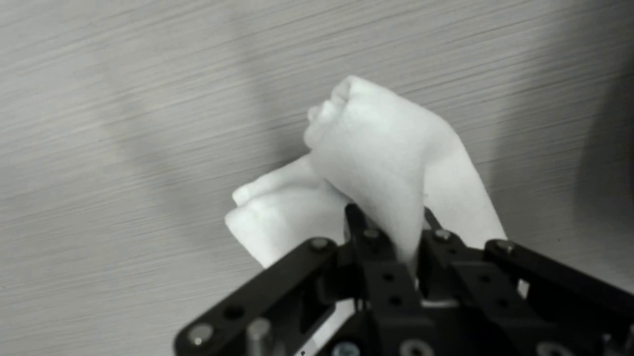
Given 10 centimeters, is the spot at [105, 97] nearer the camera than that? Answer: No.
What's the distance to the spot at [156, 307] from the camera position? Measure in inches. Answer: 11.9 inches.
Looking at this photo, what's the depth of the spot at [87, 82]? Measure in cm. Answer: 20.8 centimeters.
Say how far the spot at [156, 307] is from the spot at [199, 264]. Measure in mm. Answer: 66 millimeters.
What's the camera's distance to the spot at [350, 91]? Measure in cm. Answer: 15.4 centimeters.
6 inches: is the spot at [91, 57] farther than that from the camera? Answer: Yes.
